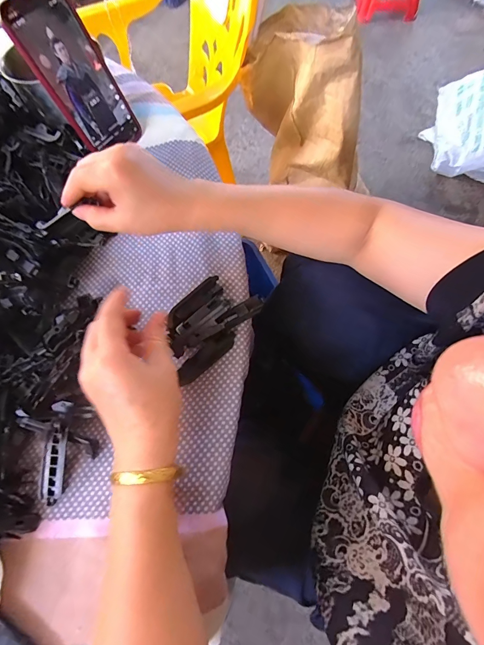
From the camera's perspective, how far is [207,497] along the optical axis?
0.923ft

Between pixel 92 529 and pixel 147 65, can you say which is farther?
pixel 147 65

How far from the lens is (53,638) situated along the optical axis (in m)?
0.25

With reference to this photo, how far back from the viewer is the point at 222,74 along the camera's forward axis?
0.87 meters

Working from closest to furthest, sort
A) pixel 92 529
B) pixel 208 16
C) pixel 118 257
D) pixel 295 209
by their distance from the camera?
pixel 92 529 → pixel 295 209 → pixel 118 257 → pixel 208 16

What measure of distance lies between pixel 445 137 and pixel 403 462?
62.94 inches

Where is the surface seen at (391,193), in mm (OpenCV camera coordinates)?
(651, -562, 1467)

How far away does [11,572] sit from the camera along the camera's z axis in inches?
10.42

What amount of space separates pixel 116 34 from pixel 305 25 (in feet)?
1.61

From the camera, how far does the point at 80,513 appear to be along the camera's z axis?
11.03 inches

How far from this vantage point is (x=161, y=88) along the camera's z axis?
3.247 ft

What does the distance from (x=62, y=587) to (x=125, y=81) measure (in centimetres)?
60.5

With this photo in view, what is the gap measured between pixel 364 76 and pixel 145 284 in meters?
1.72

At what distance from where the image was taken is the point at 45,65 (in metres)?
0.35

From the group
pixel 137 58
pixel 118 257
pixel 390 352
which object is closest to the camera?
pixel 118 257

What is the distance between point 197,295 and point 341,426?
8.39 inches

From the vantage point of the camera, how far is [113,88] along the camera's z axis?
0.40m

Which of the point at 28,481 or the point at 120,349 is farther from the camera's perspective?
the point at 28,481

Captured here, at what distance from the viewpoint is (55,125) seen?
16.75 inches

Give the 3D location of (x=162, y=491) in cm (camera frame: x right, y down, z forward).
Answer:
(-5.7, 12.2, 23.4)

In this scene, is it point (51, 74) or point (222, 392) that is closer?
point (222, 392)

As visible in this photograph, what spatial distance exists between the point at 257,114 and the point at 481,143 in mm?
969

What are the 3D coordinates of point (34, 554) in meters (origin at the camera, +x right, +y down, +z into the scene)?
(-0.175, 0.196, 0.272)
